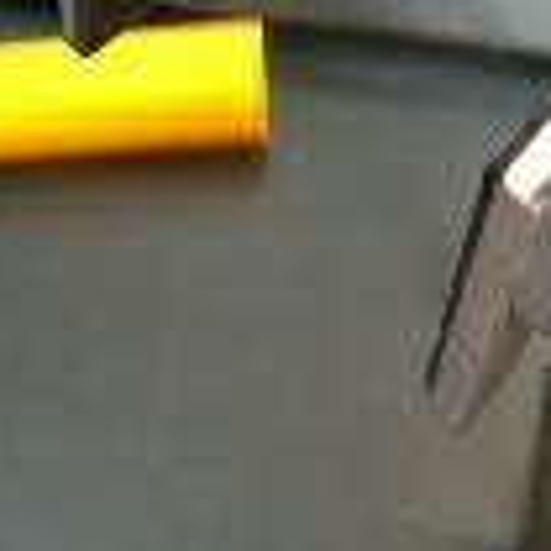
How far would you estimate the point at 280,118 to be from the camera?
0.933ft

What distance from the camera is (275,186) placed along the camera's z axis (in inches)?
10.52

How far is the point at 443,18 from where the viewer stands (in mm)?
287

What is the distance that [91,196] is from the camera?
0.266 meters

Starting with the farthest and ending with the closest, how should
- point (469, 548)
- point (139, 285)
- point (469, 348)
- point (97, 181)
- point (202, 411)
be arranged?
point (97, 181), point (139, 285), point (202, 411), point (469, 548), point (469, 348)

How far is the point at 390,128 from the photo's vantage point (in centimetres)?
28.1

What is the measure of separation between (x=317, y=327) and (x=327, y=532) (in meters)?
0.049

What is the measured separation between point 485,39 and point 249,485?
0.482ft

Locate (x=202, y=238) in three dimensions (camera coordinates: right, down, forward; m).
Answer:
(-0.023, -0.008, 0.256)

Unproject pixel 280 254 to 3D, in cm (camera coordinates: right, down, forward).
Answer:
(0.1, -0.5, 25.2)

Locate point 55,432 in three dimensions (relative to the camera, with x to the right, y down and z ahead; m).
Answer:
(-0.060, 0.032, 0.220)

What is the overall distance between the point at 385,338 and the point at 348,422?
0.025 m

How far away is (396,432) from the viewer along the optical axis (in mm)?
219

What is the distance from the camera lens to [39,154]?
0.883 ft

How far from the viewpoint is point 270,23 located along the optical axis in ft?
0.980

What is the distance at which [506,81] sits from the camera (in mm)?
292

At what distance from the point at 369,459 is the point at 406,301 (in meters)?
0.043

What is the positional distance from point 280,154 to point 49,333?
0.088m

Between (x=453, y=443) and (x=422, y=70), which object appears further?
(x=422, y=70)

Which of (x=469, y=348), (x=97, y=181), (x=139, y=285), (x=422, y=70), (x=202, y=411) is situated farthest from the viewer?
(x=422, y=70)

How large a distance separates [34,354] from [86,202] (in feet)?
0.156

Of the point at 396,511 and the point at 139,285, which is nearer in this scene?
the point at 396,511

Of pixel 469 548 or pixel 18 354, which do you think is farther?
pixel 18 354
